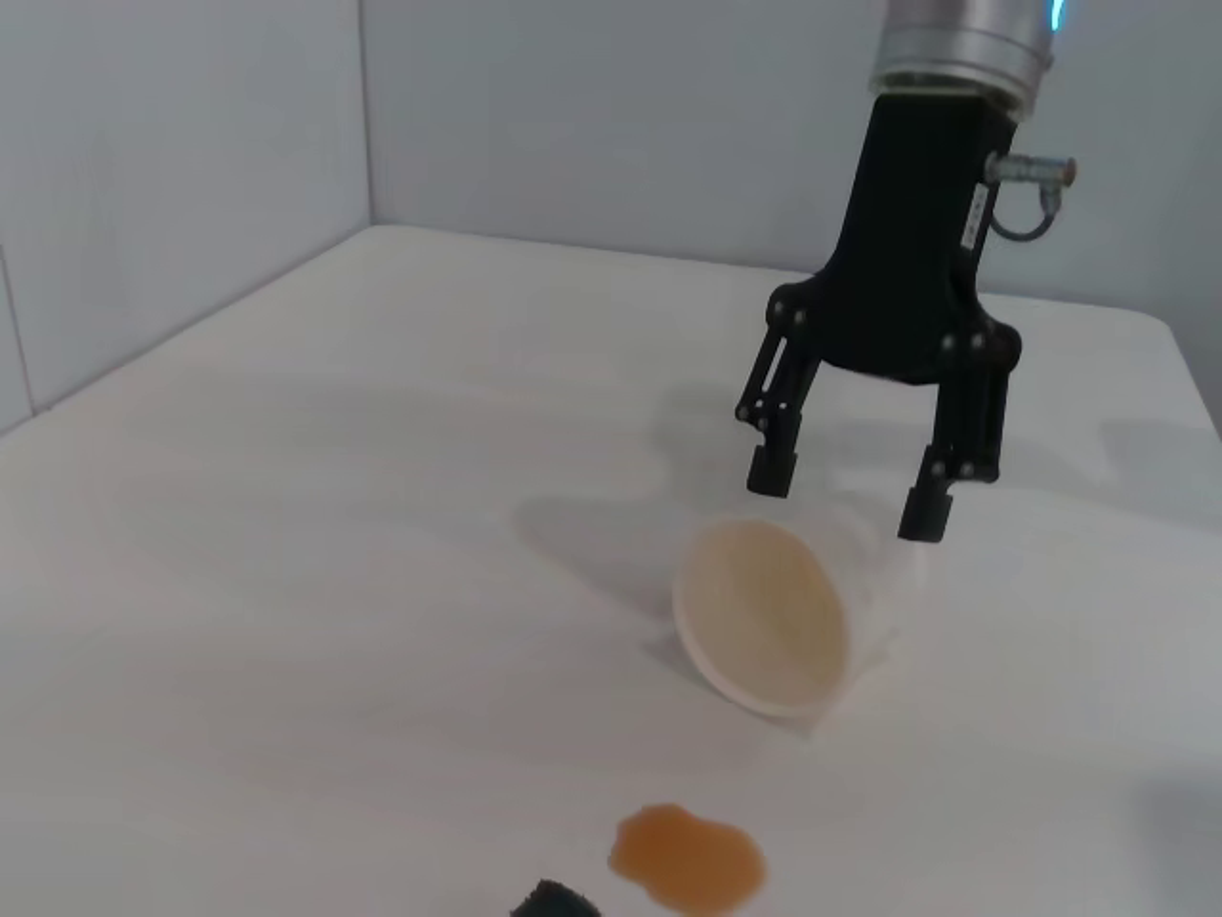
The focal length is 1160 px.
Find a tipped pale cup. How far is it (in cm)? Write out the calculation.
Position in the image: (768, 616)
Edges: (695, 539), (876, 656)
Span in pixels = √((876 − 695)² + (656 − 539)²) = 216 px
True span ≈ 8.5 cm
Depth = focal length × true span / span in pixels = 1160 × 8.5 / 216 = 45.6 cm
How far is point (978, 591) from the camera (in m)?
0.493
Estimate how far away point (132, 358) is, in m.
0.659
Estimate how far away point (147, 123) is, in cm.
63.9
